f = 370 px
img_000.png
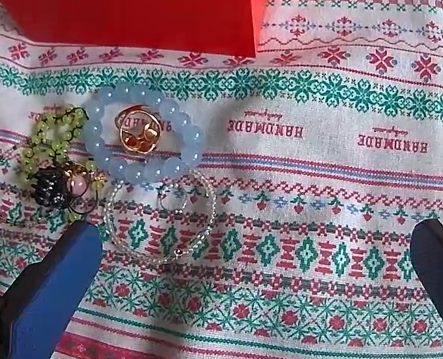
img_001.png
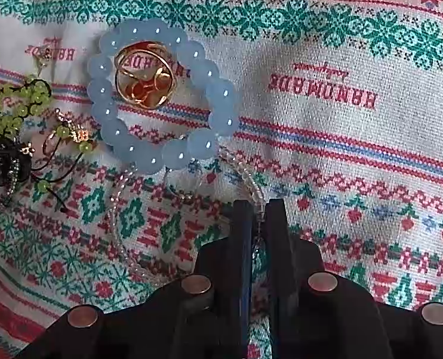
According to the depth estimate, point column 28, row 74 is 17.8 cm from the camera.
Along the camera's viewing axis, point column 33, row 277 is 14.8 cm out.
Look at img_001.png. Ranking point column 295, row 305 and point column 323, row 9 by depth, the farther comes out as point column 323, row 9.
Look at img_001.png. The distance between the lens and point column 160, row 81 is 15.4 cm.
